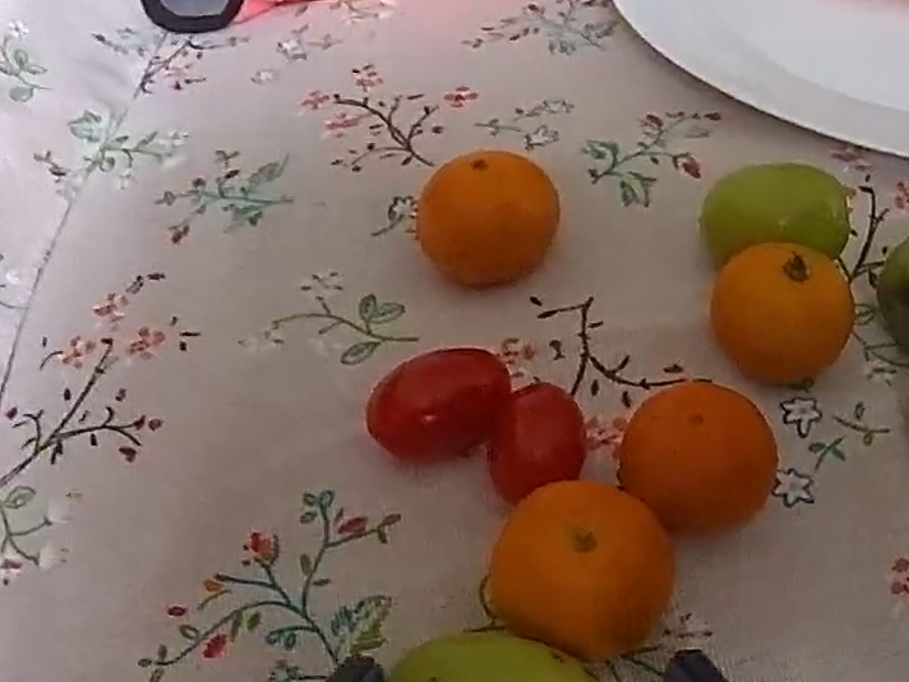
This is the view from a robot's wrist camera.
Turned upside down by a half turn, would the image show the floral cloth @ (79, 483) in its right half?
Answer: Yes
If the camera rolled a half turn around its lens axis, which side of the image would the floral cloth @ (79, 483) be on, right or left?
Answer: Right
Going from the top of the image toward the bottom, which do you get to later: the orange @ (582, 558) or the tangerine @ (483, 207)?
Answer: The orange
